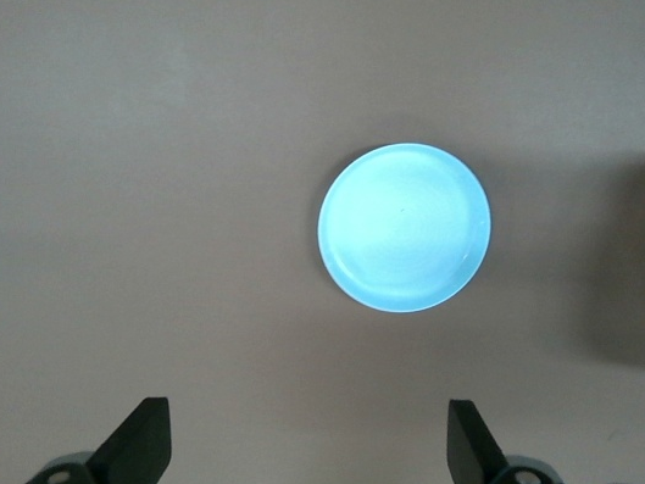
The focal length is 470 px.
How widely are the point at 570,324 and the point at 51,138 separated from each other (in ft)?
2.02

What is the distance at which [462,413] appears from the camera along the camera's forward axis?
0.14 m

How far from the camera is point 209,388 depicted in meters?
0.57

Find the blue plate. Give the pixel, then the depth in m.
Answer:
[404, 228], 0.520 m

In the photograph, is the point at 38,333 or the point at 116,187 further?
the point at 38,333

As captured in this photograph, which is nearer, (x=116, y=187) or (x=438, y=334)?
(x=116, y=187)

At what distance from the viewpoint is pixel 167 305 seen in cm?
54.2

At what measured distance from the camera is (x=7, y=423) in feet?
1.89

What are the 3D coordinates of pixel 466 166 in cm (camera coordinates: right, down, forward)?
(15.6, -8.2, 50.8)

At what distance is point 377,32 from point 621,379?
50.3 cm

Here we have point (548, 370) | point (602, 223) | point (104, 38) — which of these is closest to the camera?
point (104, 38)

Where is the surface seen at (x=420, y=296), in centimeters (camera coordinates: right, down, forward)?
(11.0, 6.2, 53.0)

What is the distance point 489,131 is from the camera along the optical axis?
1.638ft

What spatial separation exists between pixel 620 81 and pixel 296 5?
0.35m

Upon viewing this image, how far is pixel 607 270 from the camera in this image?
1.754 feet

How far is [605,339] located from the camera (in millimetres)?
555

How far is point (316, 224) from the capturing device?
1.712 ft

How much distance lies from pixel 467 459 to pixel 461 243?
41.7cm
